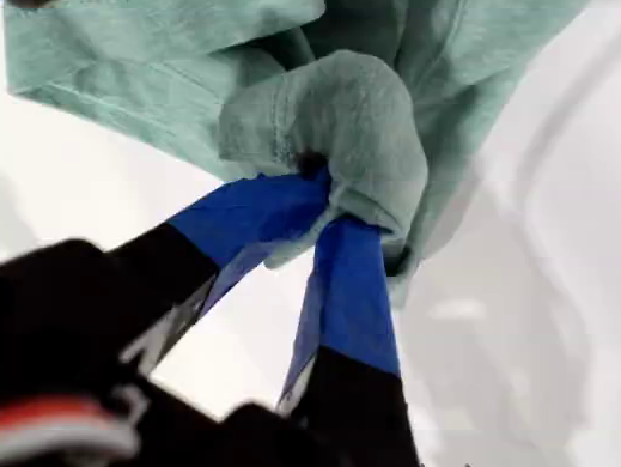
camera depth of the point at 67,150: 28.9 centimeters
camera depth of the point at 466,195: 22.1 centimeters
the point at 595,435 depth estimate: 24.5 centimeters
depth of the point at 232,392: 32.6 centimeters
the point at 483,405 depth estimate: 26.2 centimeters
the point at 427,323 z distance from camera: 25.3 centimeters
dist the point at 483,405 to the point at 232,392: 13.6 centimeters
